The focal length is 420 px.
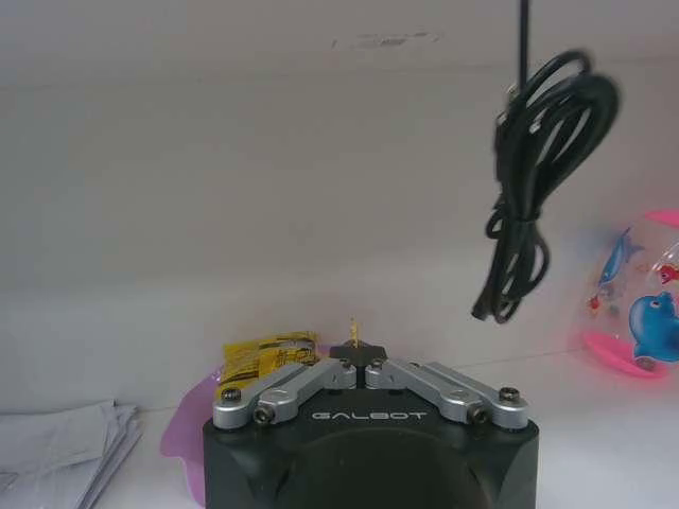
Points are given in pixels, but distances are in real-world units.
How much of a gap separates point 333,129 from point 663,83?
371 millimetres

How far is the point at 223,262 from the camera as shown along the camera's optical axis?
45.1 centimetres

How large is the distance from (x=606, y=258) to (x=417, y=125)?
0.954 ft

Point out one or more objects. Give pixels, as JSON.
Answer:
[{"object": "thin yellow stem", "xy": [354, 332]}, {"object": "yellow wrapper", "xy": [266, 355]}]

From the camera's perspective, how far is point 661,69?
17.70 inches

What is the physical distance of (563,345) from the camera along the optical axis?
53.3cm

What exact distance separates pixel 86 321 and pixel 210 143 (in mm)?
234

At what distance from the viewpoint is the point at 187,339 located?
0.468 m

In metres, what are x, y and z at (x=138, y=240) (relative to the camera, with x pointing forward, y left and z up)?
(0.430, 0.204, 0.018)

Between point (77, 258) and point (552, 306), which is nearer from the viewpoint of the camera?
point (77, 258)

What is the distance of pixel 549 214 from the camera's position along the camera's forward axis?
18.78 inches

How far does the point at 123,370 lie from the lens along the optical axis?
46.6cm

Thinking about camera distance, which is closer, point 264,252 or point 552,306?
point 264,252

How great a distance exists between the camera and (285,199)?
440 mm

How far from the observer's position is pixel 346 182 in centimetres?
44.5

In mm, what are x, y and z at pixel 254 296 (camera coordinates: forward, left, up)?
(467, 91, -44)

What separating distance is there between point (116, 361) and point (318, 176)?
12.01 inches

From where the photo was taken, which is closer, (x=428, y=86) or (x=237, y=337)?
(x=428, y=86)
